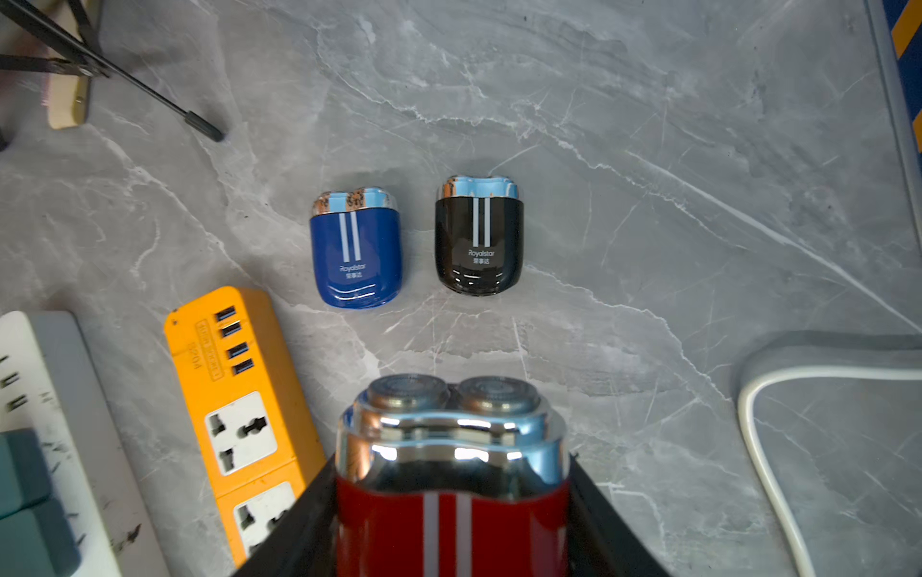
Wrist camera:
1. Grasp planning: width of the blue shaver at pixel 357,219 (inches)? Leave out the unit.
2.1
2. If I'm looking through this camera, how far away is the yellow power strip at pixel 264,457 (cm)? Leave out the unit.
18.0
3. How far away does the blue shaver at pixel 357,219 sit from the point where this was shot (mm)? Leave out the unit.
194
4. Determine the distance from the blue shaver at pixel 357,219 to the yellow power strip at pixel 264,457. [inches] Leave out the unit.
5.3
